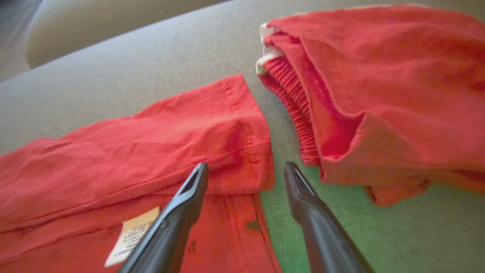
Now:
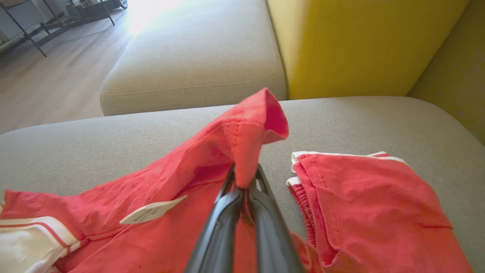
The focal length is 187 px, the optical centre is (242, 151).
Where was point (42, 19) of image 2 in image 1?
out of view
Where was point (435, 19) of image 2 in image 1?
out of view
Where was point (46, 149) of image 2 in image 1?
out of view
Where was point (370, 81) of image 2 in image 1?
out of view
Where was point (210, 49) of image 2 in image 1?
out of view
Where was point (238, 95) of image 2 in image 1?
hidden
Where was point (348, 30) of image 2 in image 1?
out of view
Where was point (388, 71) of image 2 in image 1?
out of view
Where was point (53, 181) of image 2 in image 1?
out of view
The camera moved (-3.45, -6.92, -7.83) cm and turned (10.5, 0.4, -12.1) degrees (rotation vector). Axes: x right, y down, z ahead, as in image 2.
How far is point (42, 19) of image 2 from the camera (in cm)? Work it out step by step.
Match in image 1: out of view, so can't triangulate
Depth ~ 193.0 cm
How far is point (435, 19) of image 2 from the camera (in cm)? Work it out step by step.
Match in image 1: out of view, so can't triangulate
Depth ~ 33.1 cm
